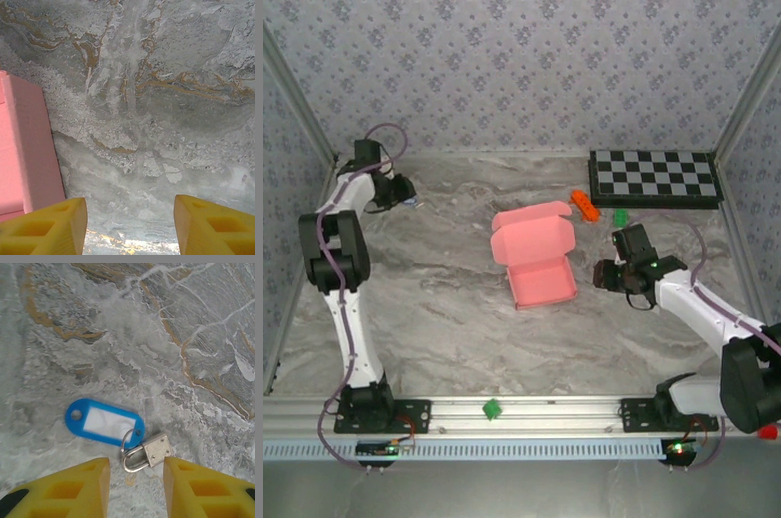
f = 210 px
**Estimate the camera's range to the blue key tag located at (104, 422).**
12.6 centimeters

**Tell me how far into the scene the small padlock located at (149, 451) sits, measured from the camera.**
12.9 centimeters

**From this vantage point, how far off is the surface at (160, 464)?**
13.9 centimeters

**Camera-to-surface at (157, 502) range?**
13.9 centimeters

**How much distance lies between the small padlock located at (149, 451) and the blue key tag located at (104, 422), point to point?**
3.4 centimeters

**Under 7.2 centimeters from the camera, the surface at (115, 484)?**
no

